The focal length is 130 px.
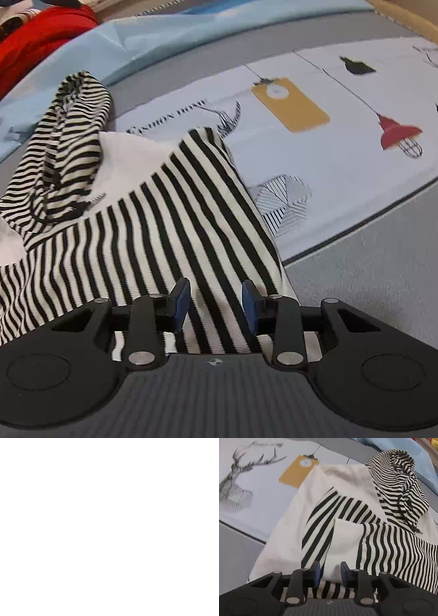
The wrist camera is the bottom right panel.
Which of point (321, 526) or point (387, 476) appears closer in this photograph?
point (321, 526)

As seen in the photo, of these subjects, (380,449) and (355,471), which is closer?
(355,471)

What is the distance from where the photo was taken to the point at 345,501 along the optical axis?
0.239m

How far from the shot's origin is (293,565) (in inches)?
6.56

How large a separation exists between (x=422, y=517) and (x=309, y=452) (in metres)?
0.381

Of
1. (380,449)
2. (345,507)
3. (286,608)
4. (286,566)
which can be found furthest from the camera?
(380,449)

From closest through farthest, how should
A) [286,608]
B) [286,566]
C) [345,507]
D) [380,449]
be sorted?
[286,608]
[286,566]
[345,507]
[380,449]

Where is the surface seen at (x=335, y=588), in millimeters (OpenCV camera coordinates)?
(10, 92, 170)

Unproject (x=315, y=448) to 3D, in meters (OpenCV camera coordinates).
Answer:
(-0.039, -0.231, 0.315)

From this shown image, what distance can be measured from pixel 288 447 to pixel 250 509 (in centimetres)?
22.0

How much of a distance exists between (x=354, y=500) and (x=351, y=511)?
0.080 feet

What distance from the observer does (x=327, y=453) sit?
315 millimetres

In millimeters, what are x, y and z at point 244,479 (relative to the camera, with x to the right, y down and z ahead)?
(-185, -108, 219)

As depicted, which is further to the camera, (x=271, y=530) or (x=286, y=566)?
(x=271, y=530)

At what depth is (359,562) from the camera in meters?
0.198

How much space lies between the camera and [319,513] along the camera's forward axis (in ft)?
0.718

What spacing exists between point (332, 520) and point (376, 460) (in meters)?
0.280

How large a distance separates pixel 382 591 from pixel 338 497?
0.203 metres

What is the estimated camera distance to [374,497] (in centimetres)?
27.5

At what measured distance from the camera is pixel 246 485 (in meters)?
0.215

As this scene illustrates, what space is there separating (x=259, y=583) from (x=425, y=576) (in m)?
0.335

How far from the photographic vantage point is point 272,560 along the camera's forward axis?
0.521 ft

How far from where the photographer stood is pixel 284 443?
11.79 inches
